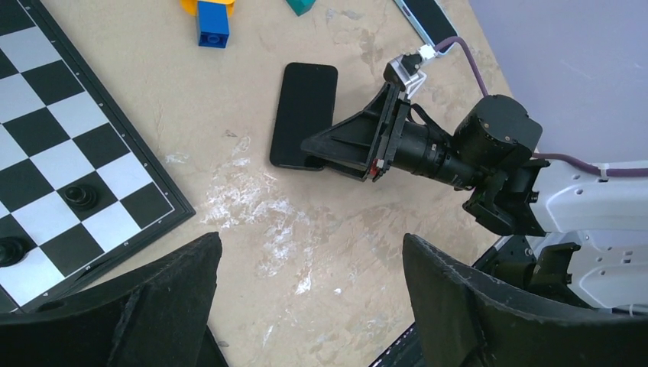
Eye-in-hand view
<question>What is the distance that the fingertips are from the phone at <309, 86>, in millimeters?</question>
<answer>Roughly 331 mm.</answer>
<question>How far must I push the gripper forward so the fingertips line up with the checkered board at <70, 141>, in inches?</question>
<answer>Roughly 6.1 in.</answer>
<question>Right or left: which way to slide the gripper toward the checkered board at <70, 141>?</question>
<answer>Left.</answer>
